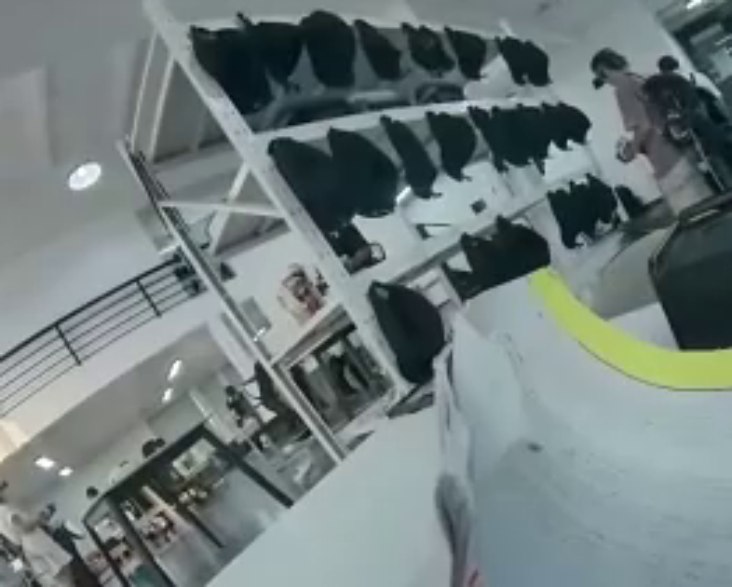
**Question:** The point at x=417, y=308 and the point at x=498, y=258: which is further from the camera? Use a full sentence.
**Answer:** Between the point at x=417, y=308 and the point at x=498, y=258, the more distant from the lens is the point at x=498, y=258.

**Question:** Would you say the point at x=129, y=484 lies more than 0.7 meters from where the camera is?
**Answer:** Yes.

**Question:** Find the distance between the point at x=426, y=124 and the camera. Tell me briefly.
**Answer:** The point at x=426, y=124 is at a depth of 1.37 meters.

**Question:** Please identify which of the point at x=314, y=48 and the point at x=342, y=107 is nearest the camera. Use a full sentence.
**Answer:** The nearer to the camera, of the point at x=314, y=48 and the point at x=342, y=107, is the point at x=314, y=48.

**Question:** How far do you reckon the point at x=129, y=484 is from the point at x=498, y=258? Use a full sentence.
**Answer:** As the crow flies, the point at x=129, y=484 to the point at x=498, y=258 is 1.52 meters.

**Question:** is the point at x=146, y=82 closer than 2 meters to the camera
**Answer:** Yes.

